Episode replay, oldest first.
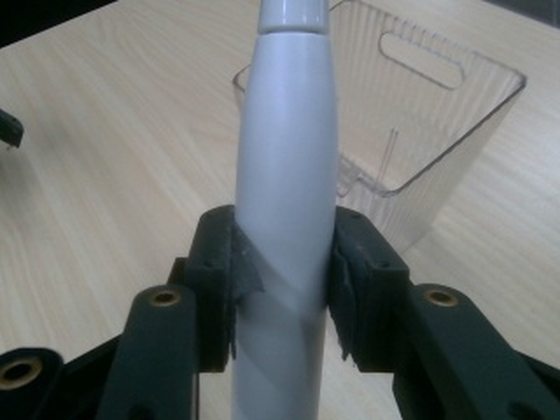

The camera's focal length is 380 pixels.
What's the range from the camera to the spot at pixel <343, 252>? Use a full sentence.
The range from the camera to the spot at pixel <343, 252> is 3.4 inches.
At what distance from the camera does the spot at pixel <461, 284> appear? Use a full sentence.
Relative to the camera, the spot at pixel <461, 284> sits at a depth of 9.7 inches.
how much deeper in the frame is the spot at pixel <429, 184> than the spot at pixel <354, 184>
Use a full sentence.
From the viewpoint, the spot at pixel <429, 184> is farther than the spot at pixel <354, 184> by approximately 1.1 inches.
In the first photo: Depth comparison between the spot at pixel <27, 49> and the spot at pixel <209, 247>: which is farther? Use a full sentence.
Of the spot at pixel <27, 49> and the spot at pixel <209, 247>, the more remote from the camera is the spot at pixel <27, 49>.
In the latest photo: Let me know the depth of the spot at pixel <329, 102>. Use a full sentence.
In camera coordinates, the spot at pixel <329, 102> has a depth of 3.4 inches.
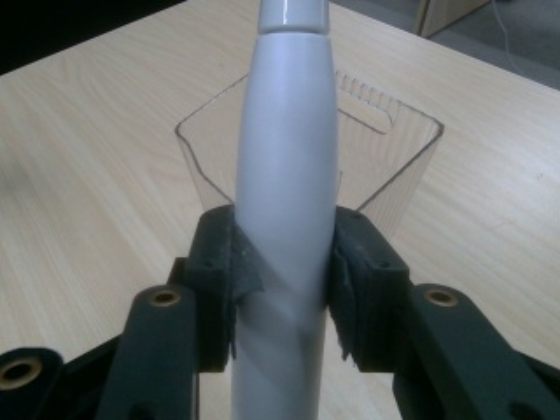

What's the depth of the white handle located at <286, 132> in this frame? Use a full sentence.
The distance between the camera and the white handle located at <286, 132> comes out to 3.2 inches.
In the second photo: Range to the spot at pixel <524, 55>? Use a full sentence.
Looking through the camera, the spot at pixel <524, 55> is about 60.3 inches away.
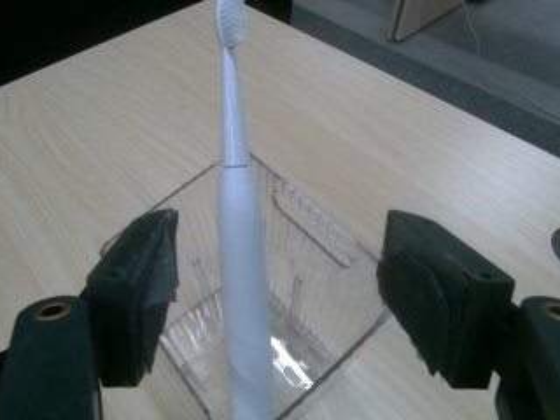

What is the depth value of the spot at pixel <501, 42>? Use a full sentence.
The image puts the spot at pixel <501, 42> at a depth of 63.3 inches.
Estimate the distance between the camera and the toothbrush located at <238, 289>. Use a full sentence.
In camera coordinates, the toothbrush located at <238, 289> has a depth of 7.4 inches.
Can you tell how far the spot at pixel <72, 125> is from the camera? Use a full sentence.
The distance between the lens and the spot at pixel <72, 125> is 15.0 inches.
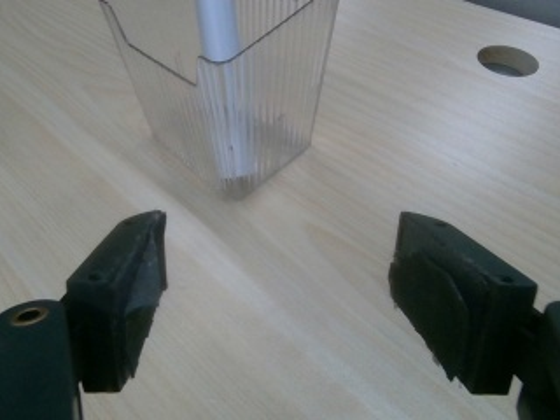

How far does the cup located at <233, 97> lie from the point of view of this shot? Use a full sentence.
The image puts the cup located at <233, 97> at a depth of 7.1 inches.
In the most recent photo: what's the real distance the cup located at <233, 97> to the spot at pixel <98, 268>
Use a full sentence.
Going straight from the cup located at <233, 97> to the spot at pixel <98, 268> covers 5.2 inches.
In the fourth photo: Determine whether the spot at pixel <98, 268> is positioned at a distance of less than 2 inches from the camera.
no
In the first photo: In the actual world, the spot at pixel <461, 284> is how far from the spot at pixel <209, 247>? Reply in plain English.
Straight-line distance, the spot at pixel <461, 284> to the spot at pixel <209, 247>: 8.4 inches.
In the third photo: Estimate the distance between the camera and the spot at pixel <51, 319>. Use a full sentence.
The camera sees the spot at pixel <51, 319> at a depth of 2.3 inches.
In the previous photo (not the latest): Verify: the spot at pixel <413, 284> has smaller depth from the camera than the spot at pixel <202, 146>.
yes
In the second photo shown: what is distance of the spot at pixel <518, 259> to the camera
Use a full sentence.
The spot at pixel <518, 259> sits 10.9 inches from the camera.
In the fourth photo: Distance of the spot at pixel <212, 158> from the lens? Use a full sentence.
The spot at pixel <212, 158> has a depth from the camera of 9.1 inches.
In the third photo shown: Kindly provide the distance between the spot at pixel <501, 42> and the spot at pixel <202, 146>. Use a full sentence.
Measured point to point, the spot at pixel <501, 42> and the spot at pixel <202, 146> are 66.3 inches apart.
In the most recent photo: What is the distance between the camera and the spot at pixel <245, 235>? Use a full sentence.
Along the camera's viewing axis, the spot at pixel <245, 235> is 9.4 inches out.
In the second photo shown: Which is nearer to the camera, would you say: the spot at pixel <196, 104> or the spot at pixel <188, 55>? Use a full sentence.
Of the two, the spot at pixel <196, 104> and the spot at pixel <188, 55>, the one nearest the camera is the spot at pixel <196, 104>.
